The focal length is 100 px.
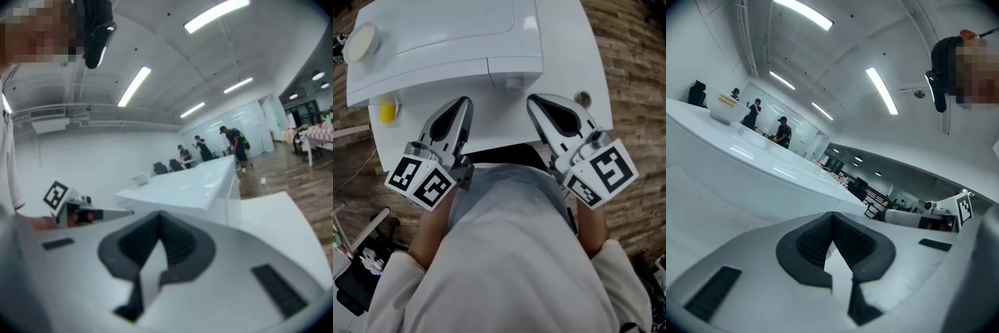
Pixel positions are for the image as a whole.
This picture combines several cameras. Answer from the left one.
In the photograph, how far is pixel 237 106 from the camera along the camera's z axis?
360.2cm

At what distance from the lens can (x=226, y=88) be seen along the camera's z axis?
11.416 ft

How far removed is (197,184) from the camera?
0.227 m

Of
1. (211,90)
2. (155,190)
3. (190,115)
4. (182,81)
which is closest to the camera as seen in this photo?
(155,190)

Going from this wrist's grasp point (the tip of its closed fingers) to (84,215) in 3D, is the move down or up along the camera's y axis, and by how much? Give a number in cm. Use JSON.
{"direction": "down", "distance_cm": 4.0}

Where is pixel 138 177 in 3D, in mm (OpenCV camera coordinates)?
(-119, 50, 412)

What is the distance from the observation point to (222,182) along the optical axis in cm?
18.3

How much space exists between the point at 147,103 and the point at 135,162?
278.6 cm

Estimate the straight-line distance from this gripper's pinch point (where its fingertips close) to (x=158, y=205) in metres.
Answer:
0.085

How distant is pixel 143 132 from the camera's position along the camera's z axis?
413.4cm

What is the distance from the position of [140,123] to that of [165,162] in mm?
2083

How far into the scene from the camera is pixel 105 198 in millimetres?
2575

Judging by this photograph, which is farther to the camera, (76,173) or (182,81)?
(182,81)

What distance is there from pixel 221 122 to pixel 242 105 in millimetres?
1293

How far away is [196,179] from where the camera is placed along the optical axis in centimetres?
26.8

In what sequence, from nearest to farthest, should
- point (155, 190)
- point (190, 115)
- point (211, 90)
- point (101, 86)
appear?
point (155, 190)
point (101, 86)
point (211, 90)
point (190, 115)

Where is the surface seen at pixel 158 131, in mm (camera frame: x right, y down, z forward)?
(-401, -1775, 4795)

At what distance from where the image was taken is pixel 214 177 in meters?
0.225

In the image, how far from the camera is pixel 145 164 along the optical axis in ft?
12.619

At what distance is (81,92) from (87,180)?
2428 millimetres

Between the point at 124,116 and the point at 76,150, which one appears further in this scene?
the point at 124,116

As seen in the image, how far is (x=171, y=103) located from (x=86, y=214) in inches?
221.02

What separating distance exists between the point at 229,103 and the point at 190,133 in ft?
8.709

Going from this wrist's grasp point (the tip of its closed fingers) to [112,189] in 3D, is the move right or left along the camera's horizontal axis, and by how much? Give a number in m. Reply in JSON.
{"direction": "left", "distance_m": 1.673}

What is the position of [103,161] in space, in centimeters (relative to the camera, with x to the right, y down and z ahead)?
(-201.4, -14.9, 275.2)

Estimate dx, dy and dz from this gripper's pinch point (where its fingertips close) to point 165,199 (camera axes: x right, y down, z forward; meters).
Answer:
(0.013, 0.018, 0.091)

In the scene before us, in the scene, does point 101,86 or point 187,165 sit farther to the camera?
point 187,165
